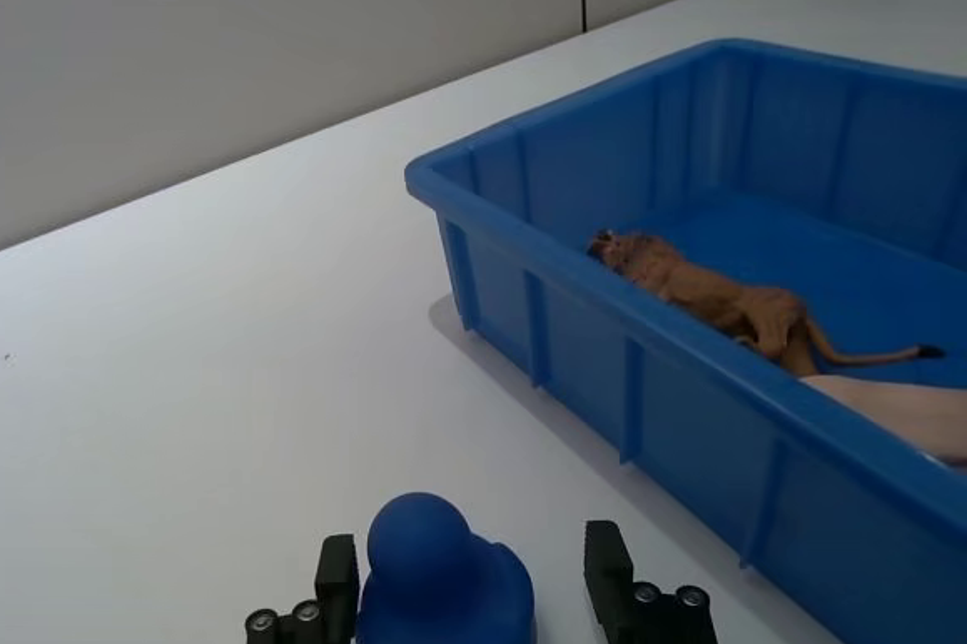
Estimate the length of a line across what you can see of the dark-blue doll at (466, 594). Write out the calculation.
Physical size ≈ 4.2 cm
Edges: (361, 594), (533, 594)
Apparent size = 533 - 361 = 172 px
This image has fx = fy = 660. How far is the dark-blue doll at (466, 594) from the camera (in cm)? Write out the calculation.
Depth = focal length * physical size / apparent size = 660 * 4.2 / 172 = 16.1 cm
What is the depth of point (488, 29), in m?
0.528
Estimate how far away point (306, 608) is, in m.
0.153
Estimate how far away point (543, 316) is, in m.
0.209
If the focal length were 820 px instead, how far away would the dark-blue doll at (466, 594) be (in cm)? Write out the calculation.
Depth = focal length * physical size / apparent size = 820 * 4.2 / 172 = 20.0 cm
